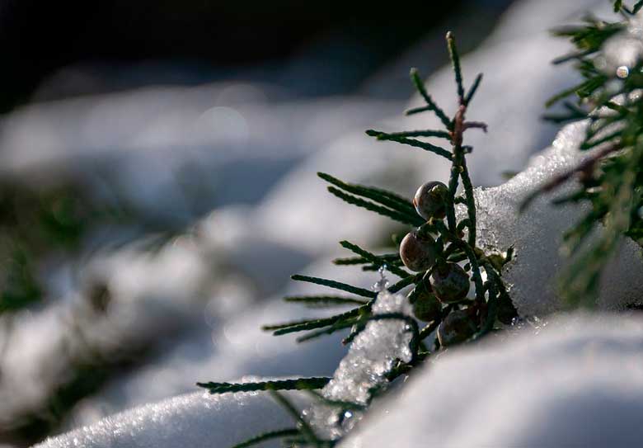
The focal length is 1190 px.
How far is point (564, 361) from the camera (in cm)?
17.1
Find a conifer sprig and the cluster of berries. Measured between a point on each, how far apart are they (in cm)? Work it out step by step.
Conifer sprig: pixel (265, 384), depth ≈ 21.6 cm
Cluster of berries: pixel (436, 271), depth ≈ 22.8 cm
Difference across the image ≈ 3.8 cm
Depth difference = 22.8 - 21.6 = 1.2 cm
Straight-line distance = sqrt(difference across the image^2 + depth difference^2) = sqrt(3.8^2 + 1.2^2) = 4.0 cm
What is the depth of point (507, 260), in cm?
23.8
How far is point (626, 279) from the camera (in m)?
0.23
